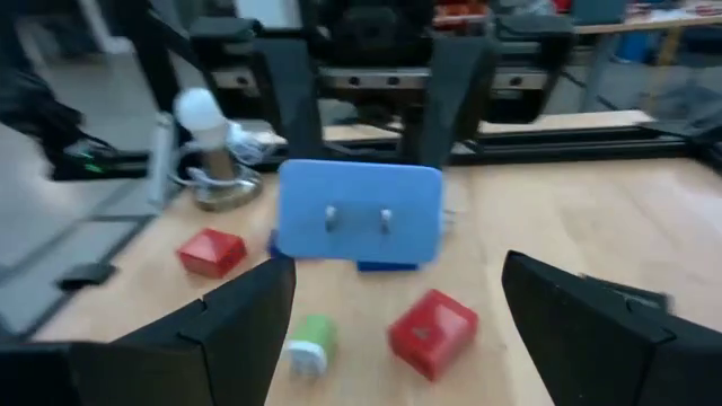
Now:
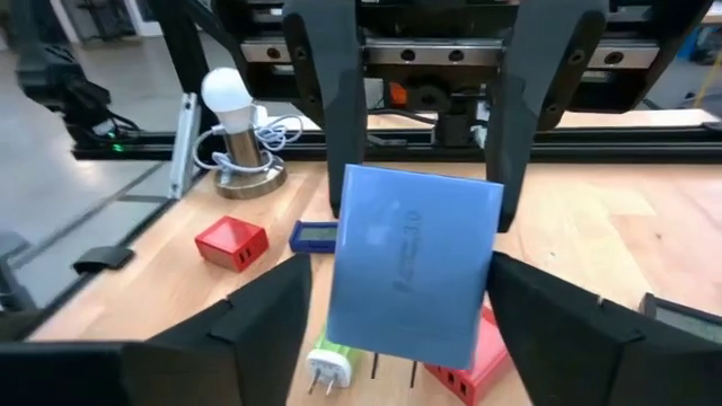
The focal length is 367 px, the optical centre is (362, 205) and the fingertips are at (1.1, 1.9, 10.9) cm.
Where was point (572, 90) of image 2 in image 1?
[482, 107]
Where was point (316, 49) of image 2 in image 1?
[276, 79]
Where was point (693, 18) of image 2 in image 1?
[566, 54]
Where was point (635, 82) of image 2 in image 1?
[535, 99]
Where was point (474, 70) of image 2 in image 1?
[410, 92]
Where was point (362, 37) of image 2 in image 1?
[315, 69]
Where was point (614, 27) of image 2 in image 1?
[516, 57]
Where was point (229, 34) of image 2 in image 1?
[202, 62]
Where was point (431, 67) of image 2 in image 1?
[375, 90]
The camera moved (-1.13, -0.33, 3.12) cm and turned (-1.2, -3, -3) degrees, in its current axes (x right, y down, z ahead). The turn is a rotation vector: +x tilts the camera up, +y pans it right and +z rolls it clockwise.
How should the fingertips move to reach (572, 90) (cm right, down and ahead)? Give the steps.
In image 1: (482, 107)
Lens distortion: small
Corrected for the turn = (482, 107) rotated by (1.2, 3, 3) degrees = (510, 104)
Disparity in x = 510 − 572 = -62 px
Pixels from centre = 510 − 362 = 148 px
Depth = (focal length × move right − pixels from centre × move ahead) / disparity = (367 × (-1.13) − 148 × 3.12) / (-62) = (-414.71 − 461.76) / (-62) = -876.47 / (-62) = 14.1 cm
Right of the camera = (x − centre x) × depth / focal length = (572 − 362) × 14.1 / 367 = 8.1 cm
Down from the camera = (y − centre y) × depth / focal length = (90 − 205) × 14.1 / 367 = -4.4 cm
Offset = (right, down, depth) − fingertips = (8.1, -4.4, 14.1) − (1.1, 1.9, 10.9) = (7.0, -6.3, 3.2) cm
Between the fingers? no
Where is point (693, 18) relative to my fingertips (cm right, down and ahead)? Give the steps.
In image 1: (566, 54)
Lens distortion: small
Corrected for the turn = (566, 54) rotated by (1.2, 3, 3) degrees = (602, 52)
Disparity in x = 602 − 693 = -91 px
Pixels from centre = 602 − 362 = 240 px
Depth = (focal length × move right − pixels from centre × move ahead) / disparity = (367 × (-1.13) − 240 × 3.12) / (-91) = (-414.71 − 748.8) / (-91) = -1163.51 / (-91) = 12.8 cm
Right of the camera = (x − centre x) × depth / focal length = (693 − 362) × 12.8 / 367 = 11.5 cm
Down from the camera = (y − centre y) × depth / focal length = (18 − 205) × 12.8 / 367 = -6.5 cm
Offset = (right, down, depth) − fingertips = (11.5, -6.5, 12.8) − (1.1, 1.9, 10.9) = (10.4, -8.4, 1.9) cm
Between the fingers? no
